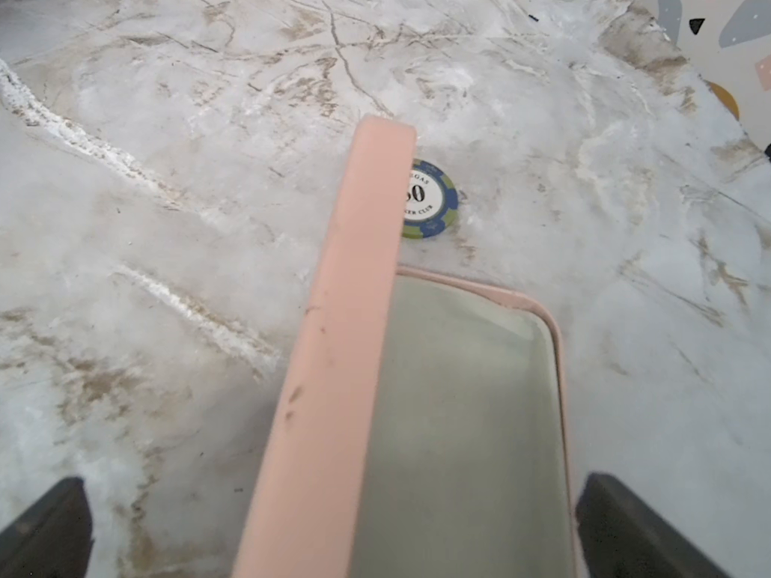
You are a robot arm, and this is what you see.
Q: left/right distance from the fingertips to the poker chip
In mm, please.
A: 38 millimeters to the right.
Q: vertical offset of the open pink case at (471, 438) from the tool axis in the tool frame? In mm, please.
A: 41 millimeters down.
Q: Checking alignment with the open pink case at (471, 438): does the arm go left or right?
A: Right.
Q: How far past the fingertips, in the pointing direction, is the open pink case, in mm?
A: 51 millimeters.
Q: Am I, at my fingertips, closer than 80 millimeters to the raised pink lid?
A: Yep.
